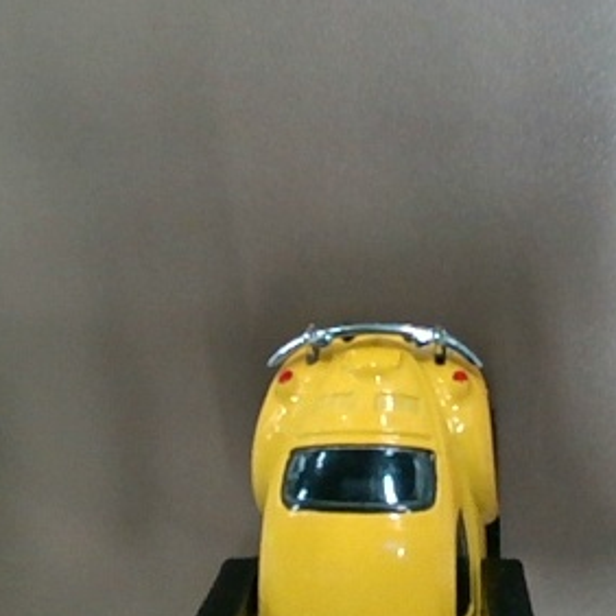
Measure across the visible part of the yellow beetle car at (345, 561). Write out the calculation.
True size ≈ 3.9 cm
Opposite edges: (261, 561), (481, 561)
Size in the image = 481 − 261 = 220 px
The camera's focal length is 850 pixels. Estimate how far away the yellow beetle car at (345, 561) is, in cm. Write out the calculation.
Distance = focal length × true size / size in the image = 850 × 3.9 / 220 = 15.1 cm
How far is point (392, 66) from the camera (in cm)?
16.3
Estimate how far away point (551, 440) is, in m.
0.17
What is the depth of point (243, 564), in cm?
15.8
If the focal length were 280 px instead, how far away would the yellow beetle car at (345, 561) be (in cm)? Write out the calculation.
Distance = focal length × true size / size in the image = 280 × 3.9 / 220 = 5.0 cm
